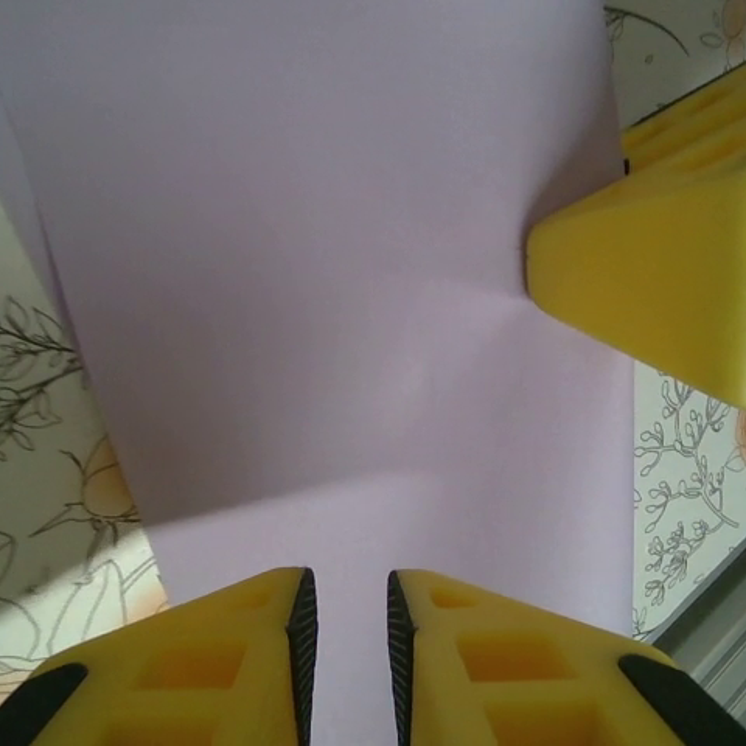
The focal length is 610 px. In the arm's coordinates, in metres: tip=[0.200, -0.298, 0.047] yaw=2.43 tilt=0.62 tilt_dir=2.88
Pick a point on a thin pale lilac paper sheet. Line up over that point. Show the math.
Thin pale lilac paper sheet: pixel (292, 190)
Spot straight below the gripper: (264, 522)
Offset right in the image ≈ 0.007 m
Offset up in the image ≈ 0.064 m
Image right, in the arm's axes = (cos(yaw), sin(yaw)) = (cos(2.43), sin(2.43)) = (-0.757, 0.653)
Image up, in the arm's axes = (-sin(yaw), cos(yaw)) = (-0.653, -0.757)
Move = offset right × image right + offset up × image up = 0.007 × (-0.757, 0.653) + 0.064 × (-0.653, -0.757) = (-0.047, -0.044) m
New position = tip + move = (0.200, -0.298) + (-0.047, -0.044) = (0.153, -0.342) m
Length of the move = √((-0.047)² + (-0.044)²) = 0.064 m
Lined up before the move (within 0.02 m)? 0.064 ≥ 0.02, so no
